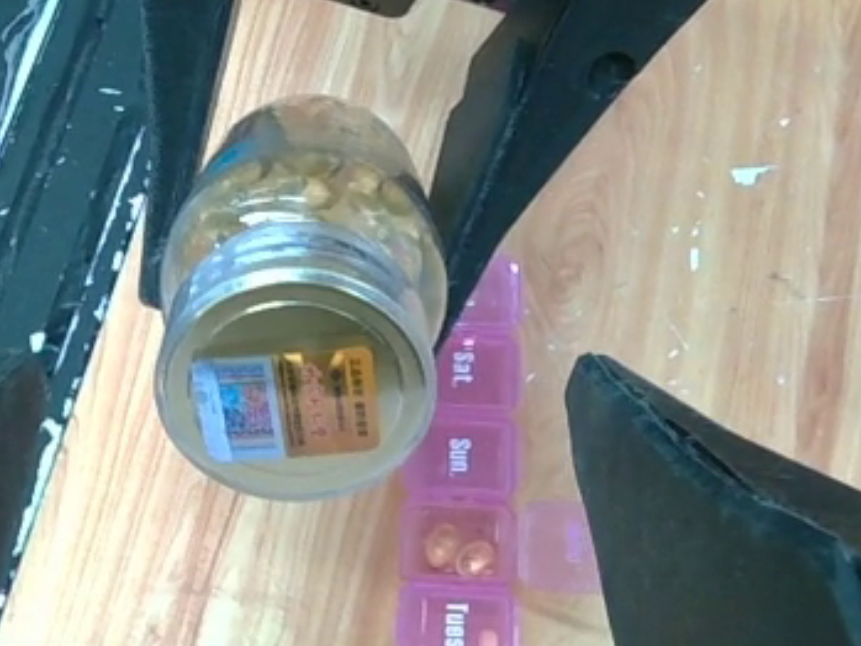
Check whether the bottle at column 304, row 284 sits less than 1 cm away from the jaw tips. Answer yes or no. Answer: no
